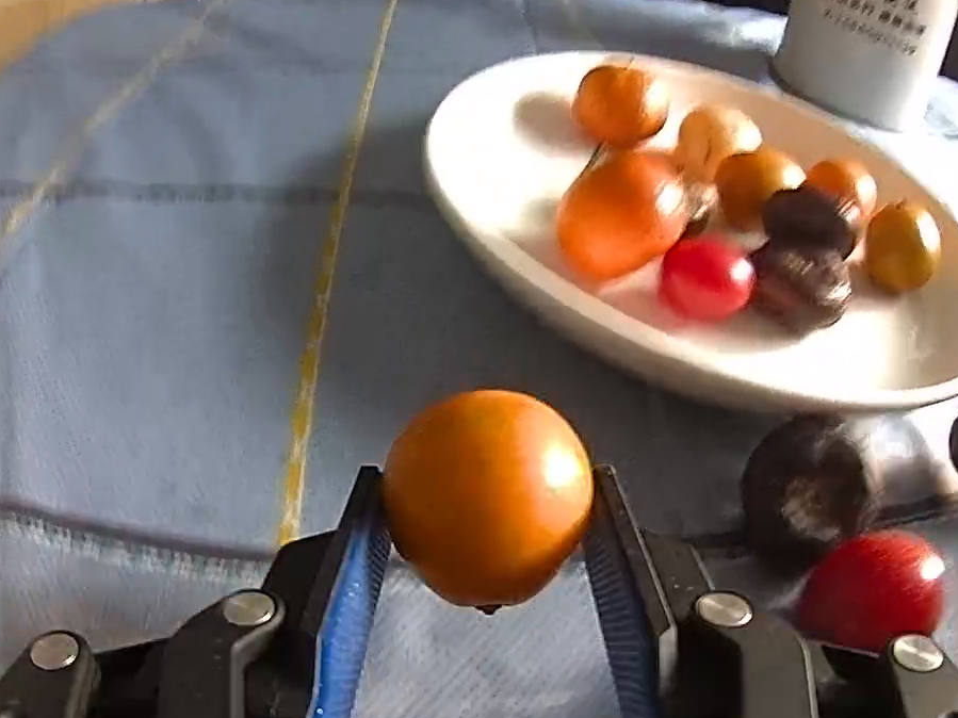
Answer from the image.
Prompt: For a 1 centimetre opening, is the orange fruit narrow enough?
Response: no

Prompt: Of the orange fruit and the plate, which is a longer way from the camera?
Response: the plate

